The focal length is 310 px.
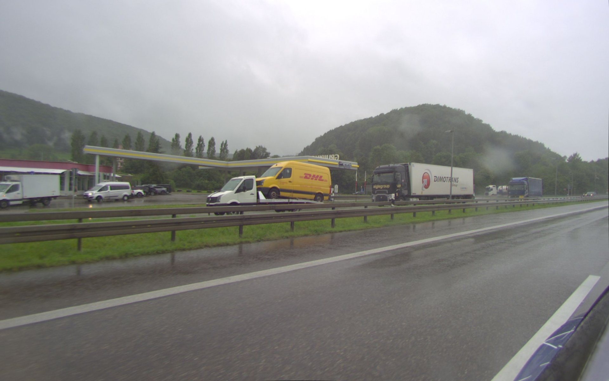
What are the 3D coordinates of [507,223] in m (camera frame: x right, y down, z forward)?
(9.42, 1.59, 14.34)

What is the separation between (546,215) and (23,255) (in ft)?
77.2

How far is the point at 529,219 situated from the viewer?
633 inches

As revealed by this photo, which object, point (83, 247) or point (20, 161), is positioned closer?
point (83, 247)

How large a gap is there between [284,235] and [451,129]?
2537cm

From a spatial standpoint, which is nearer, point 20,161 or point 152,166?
point 20,161

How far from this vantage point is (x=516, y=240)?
923 cm

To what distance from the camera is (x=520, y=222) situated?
14883 millimetres

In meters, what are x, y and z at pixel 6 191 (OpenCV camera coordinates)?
(-26.49, 0.43, 28.38)

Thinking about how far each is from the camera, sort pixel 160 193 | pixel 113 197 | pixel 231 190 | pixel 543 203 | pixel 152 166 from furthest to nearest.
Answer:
pixel 152 166, pixel 160 193, pixel 113 197, pixel 543 203, pixel 231 190

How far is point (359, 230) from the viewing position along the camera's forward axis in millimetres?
11511

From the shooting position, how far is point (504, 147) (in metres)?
2.01

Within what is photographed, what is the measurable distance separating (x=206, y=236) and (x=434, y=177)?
1045 inches

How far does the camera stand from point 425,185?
30037 millimetres

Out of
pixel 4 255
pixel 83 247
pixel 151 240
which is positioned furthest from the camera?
pixel 151 240

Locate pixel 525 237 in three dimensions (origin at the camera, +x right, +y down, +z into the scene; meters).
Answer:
(7.18, 1.54, 10.07)

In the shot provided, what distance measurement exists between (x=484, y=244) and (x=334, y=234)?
4.43m

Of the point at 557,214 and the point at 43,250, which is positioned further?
the point at 557,214

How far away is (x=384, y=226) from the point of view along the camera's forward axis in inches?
502

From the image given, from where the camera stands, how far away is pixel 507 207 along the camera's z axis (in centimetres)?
2407

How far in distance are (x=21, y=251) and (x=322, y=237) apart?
24.7ft

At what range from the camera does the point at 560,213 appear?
809 inches

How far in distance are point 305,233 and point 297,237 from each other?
21.7 inches
